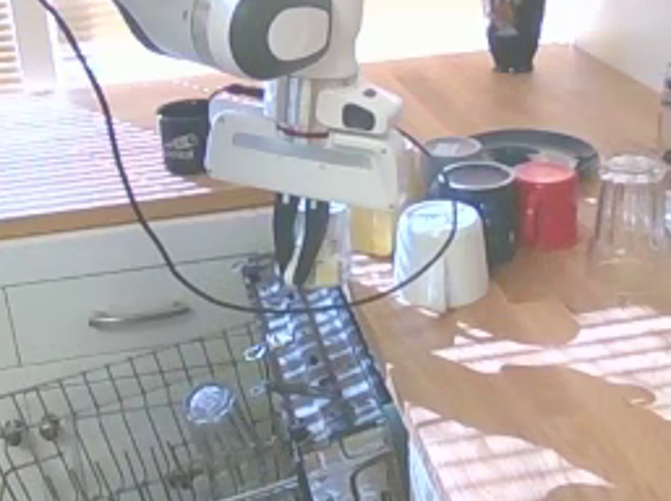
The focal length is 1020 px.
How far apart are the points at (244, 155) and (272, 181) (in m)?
0.038
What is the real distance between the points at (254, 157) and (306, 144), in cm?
5.7
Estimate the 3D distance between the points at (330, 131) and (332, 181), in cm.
4.9
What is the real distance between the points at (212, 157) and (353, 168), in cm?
14.7
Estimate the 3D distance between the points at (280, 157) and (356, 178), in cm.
7.8
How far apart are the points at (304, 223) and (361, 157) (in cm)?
9.6
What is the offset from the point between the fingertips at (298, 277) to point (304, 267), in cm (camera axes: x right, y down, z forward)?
0.6, -1.2, -1.9
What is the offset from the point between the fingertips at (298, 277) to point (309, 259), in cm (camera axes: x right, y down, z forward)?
1.1, -2.0, -2.4
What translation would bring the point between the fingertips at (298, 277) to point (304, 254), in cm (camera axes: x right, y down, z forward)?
0.6, -2.5, -2.4
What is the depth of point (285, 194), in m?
1.001
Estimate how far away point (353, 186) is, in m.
0.966
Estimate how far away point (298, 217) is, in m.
1.012
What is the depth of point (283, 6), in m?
0.830
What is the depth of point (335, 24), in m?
0.903
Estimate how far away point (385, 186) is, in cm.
95.4
